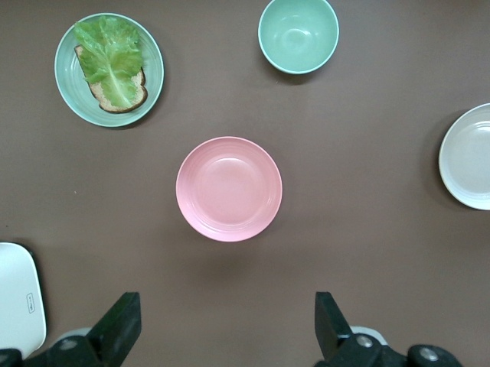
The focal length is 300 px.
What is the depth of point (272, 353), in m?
0.61
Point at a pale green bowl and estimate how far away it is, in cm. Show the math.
Location: (298, 30)
Opposite edges: (259, 37), (338, 37)
Size in the image = 338 - 259 = 79 px
Real size ≈ 13.3 cm
Distance = focal length × real size / size in the image = 300 × 13.3 / 79 = 50.5 cm
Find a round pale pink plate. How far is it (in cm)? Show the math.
Location: (228, 179)
Opposite edges: (176, 189), (282, 189)
Size in the image = 282 - 176 = 106 px
Real size ≈ 19.6 cm
Distance = focal length × real size / size in the image = 300 × 19.6 / 106 = 55.5 cm
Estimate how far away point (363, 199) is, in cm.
57.2
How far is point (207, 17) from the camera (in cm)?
54.1
